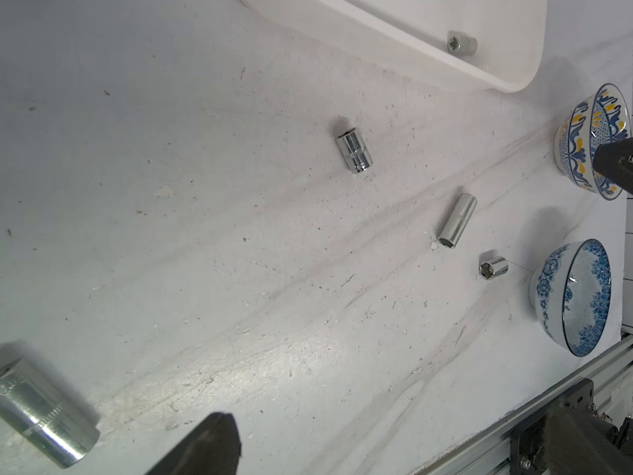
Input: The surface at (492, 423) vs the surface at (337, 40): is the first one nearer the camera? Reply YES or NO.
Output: NO
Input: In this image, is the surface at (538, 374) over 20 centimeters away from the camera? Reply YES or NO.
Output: YES
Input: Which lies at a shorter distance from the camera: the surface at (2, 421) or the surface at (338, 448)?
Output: the surface at (2, 421)
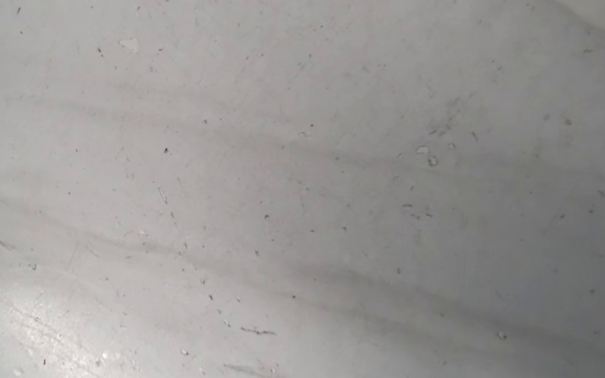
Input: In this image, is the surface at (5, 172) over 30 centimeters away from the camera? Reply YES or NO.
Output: NO
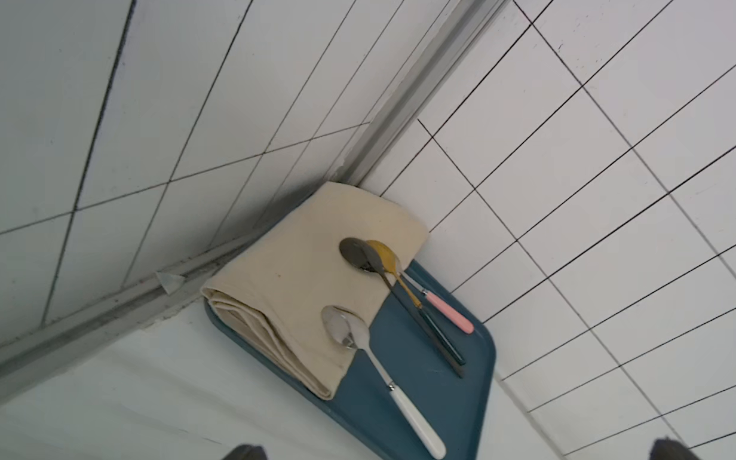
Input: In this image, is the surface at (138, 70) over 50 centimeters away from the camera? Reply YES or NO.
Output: NO
